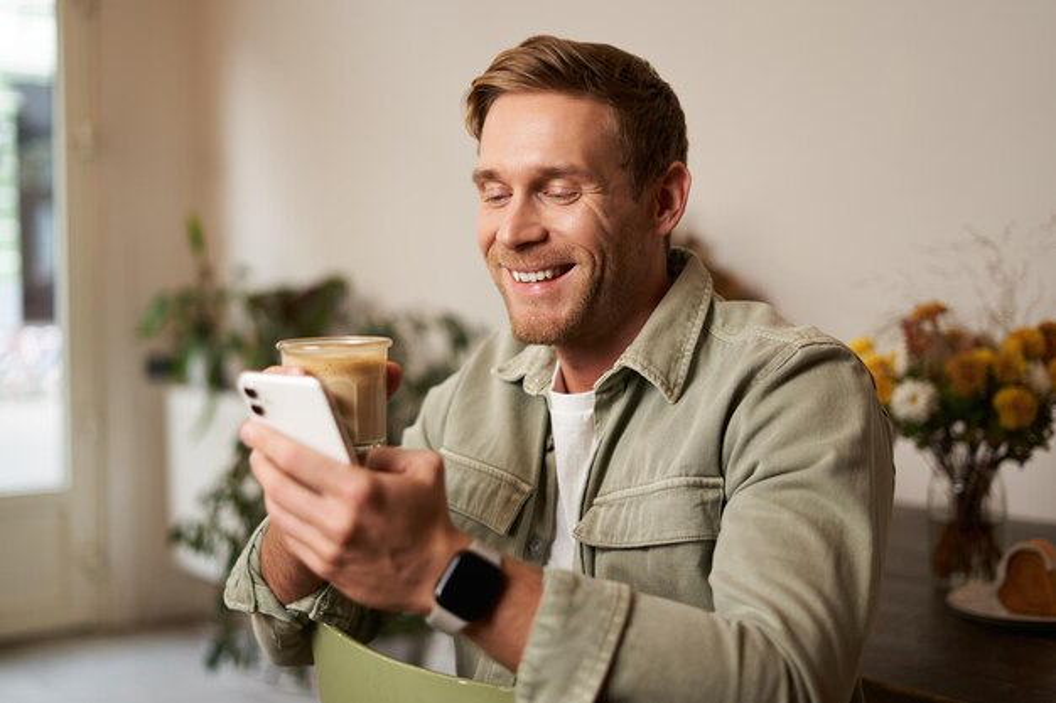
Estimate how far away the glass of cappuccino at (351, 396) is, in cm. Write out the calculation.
Endpoints: (356, 336), (357, 453)
Physical size ≈ 11.3 cm
Apparent size = √((357 - 356)² + (453 - 336)²) = 117 px
Focal length ≈ 1120 px
Depth = focal length · physical size / apparent size = 1120 · 11.3 / 117 = 108.2 cm
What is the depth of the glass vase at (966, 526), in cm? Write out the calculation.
Endpoints: (941, 468), (941, 586)
Physical size ≈ 19.4 cm
Apparent size = 586 - 468 = 118 px
Depth = focal length · physical size / apparent size = 1120 · 19.4 / 118 = 184.1 cm
